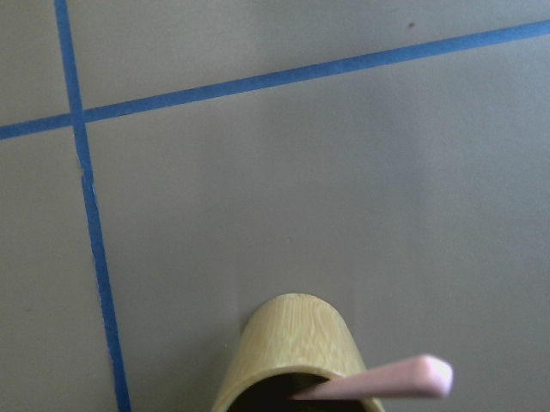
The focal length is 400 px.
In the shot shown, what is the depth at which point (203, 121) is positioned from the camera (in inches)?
11.87

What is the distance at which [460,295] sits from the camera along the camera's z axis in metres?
0.291

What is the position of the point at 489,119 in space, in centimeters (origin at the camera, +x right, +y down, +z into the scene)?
(15.7, -6.3, 29.2)

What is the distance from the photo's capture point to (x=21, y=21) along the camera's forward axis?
1.015ft

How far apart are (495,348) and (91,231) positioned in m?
0.314

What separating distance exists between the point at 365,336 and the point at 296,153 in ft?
0.476

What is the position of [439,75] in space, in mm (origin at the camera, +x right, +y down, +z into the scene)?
(121, -95, 293)

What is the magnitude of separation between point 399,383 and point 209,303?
19.1 cm

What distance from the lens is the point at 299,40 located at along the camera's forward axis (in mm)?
299

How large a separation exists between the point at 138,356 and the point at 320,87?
24.6 cm

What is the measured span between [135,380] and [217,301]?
0.288ft

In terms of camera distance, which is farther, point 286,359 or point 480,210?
point 480,210

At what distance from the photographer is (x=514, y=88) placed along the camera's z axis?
11.45 inches

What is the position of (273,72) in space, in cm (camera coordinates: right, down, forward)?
(-0.2, -10.0, 29.9)

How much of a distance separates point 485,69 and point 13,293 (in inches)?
15.61

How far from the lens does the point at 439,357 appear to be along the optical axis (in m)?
0.292

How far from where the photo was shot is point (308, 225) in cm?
29.7

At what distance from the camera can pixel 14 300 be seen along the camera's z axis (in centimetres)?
30.8

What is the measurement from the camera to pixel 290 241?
0.297m

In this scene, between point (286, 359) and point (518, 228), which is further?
point (518, 228)
